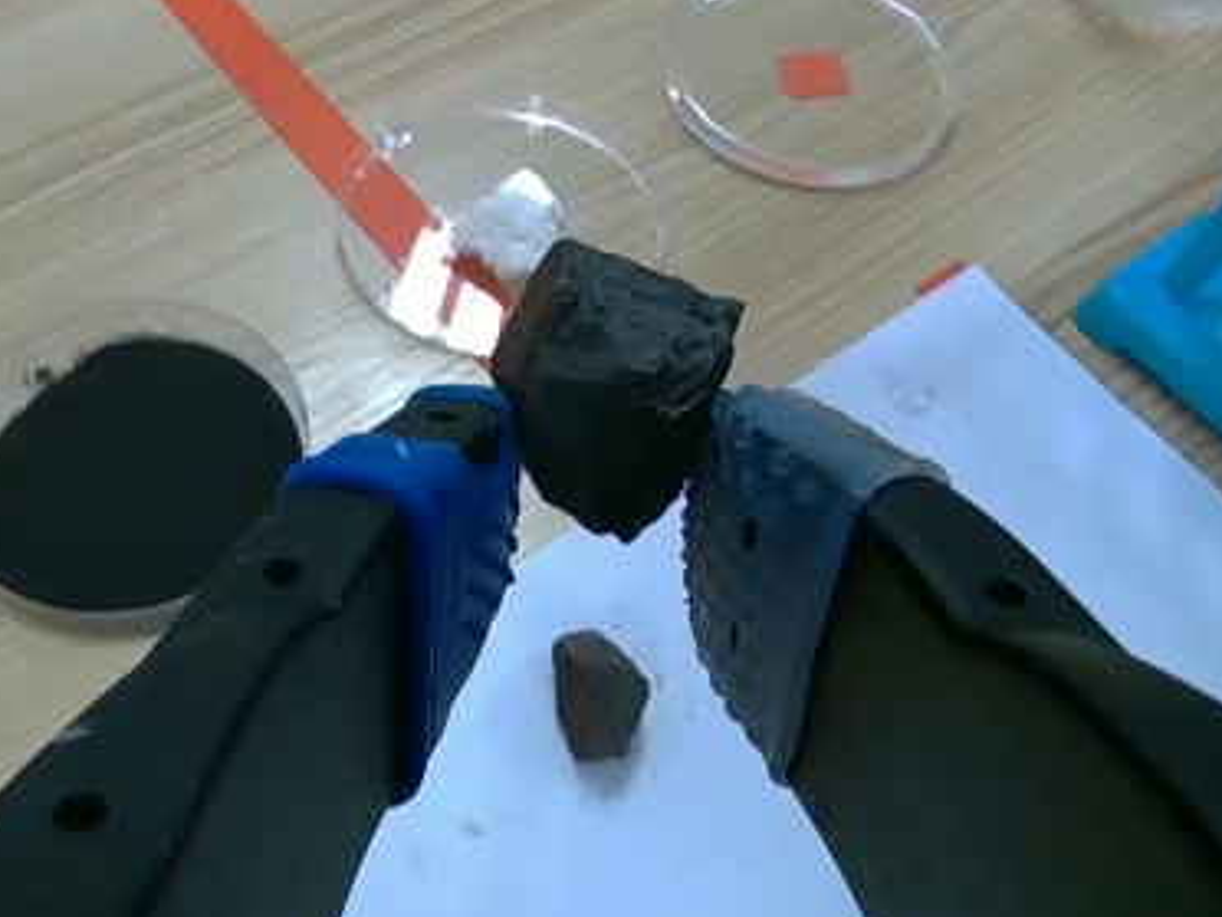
the small stone physical width: 1.9 cm.
depth at the white sheet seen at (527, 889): 26.1 cm.
the dark rock breadth: 2.4 cm.
Euclidean distance the small stone seen at (596, 691) to the dark rock seen at (615, 386): 14.6 cm.
